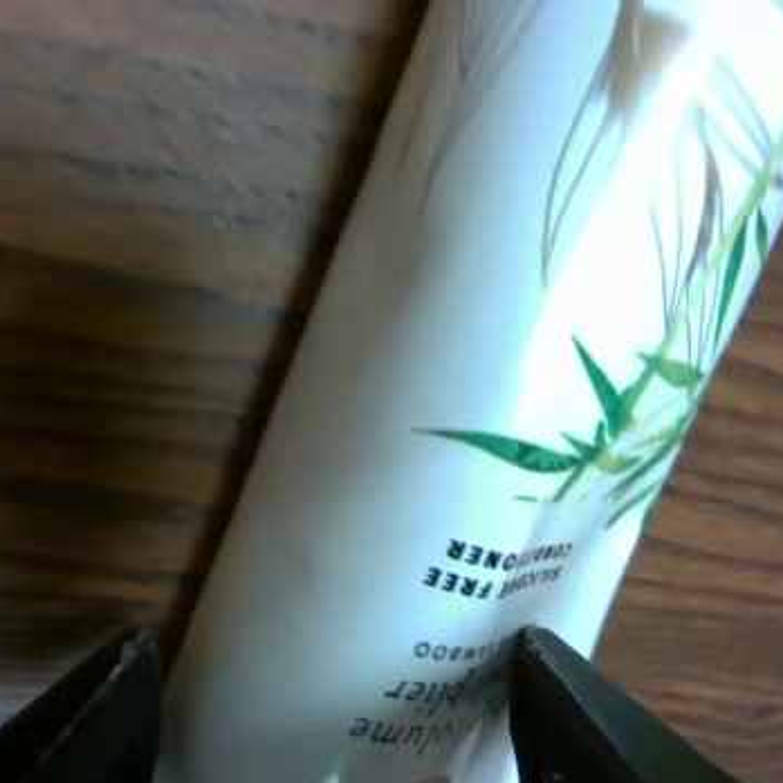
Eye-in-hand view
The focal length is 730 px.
Relative to where the hand is now, is the white tube at (604,122) left or right? Answer: right
Wrist camera view: which way, up or down, to aim the gripper at the white tube at (604,122)? Answer: up
